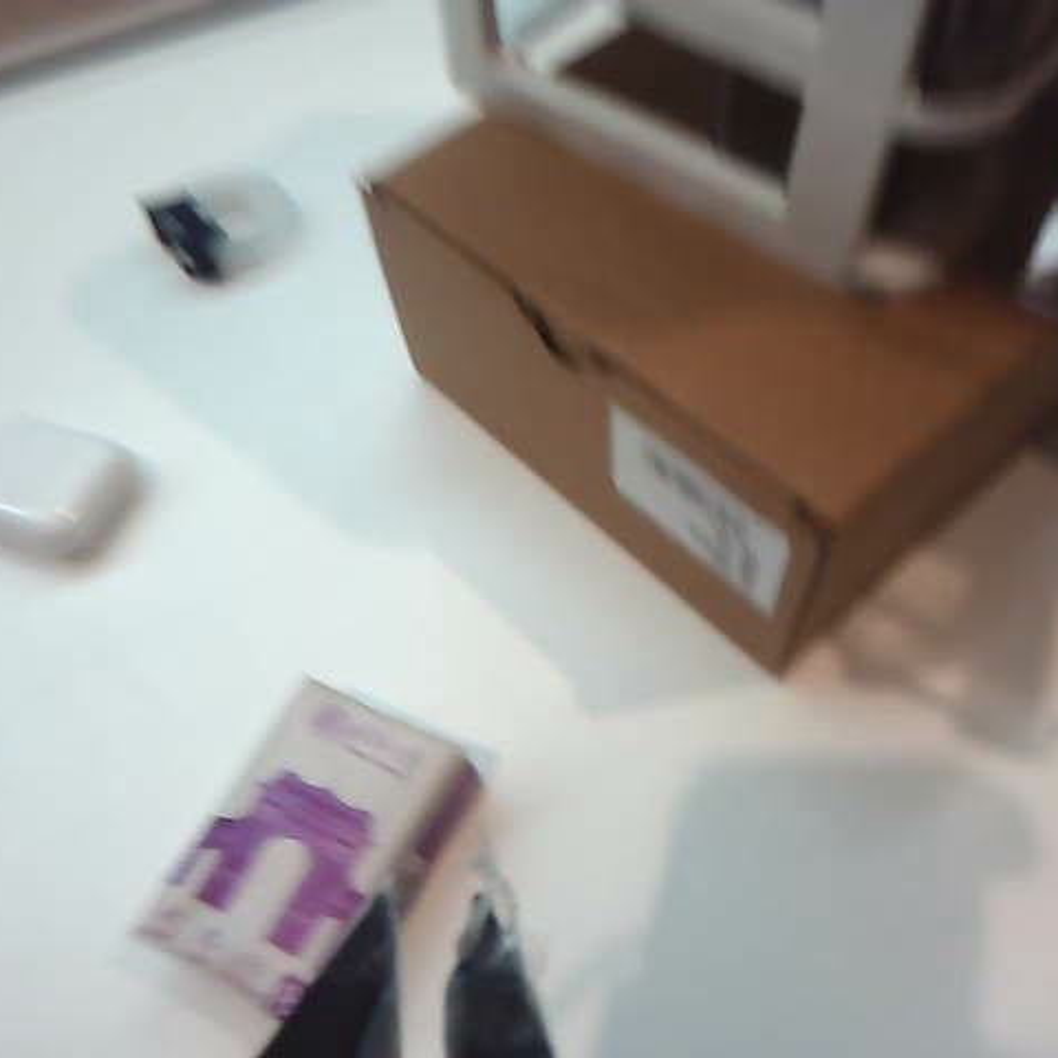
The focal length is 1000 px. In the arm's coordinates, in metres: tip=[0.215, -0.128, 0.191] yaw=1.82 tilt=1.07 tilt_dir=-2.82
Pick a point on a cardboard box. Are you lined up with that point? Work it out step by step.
Cardboard box: pixel (693, 400)
Spot straight below the gripper: below the picture
Error right in the picture ≈ 0.035 m
Error up in the picture ≈ 0.136 m
Picture right, in the arm's axes = (cos(yaw), sin(yaw)) = (cos(1.82), sin(1.82)) = (-0.247, 0.969)
Picture up, in the arm's axes = (-sin(yaw), cos(yaw)) = (-0.969, -0.247)
Move = error right × picture right + error up × picture up = 0.035 × (-0.247, 0.969) + 0.136 × (-0.969, -0.247) = (-0.140, 0.000) m
Target = tip + move = (0.215, -0.128) + (-0.140, 0.000) = (0.075, -0.128) m
Distance to move = √((-0.140)² + 0.000²) = 0.140 m
Lined up (within 0.02 m)? 0.140 ≥ 0.02, so no
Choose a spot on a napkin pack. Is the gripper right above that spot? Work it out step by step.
Napkin pack: pixel (305, 840)
Spot straight below the gripper: below the picture
Error right in the picture ≈ -0.063 m
Error up in the picture ≈ 0.048 m
Picture right, in the arm's axes = (cos(yaw), sin(yaw)) = (cos(1.82), sin(1.82)) = (-0.247, 0.969)
Picture up, in the arm's axes = (-sin(yaw), cos(yaw)) = (-0.969, -0.247)
Move = error right × picture right + error up × picture up = -0.063 × (-0.247, 0.969) + 0.048 × (-0.969, -0.247) = (-0.031, -0.073) m
Target = tip + move = (0.215, -0.128) + (-0.031, -0.073) = (0.184, -0.201) m
Distance to move = √((-0.031)² + (-0.073)²) = 0.079 m
Lined up (within 0.02 m)? 0.079 ≥ 0.02, so no
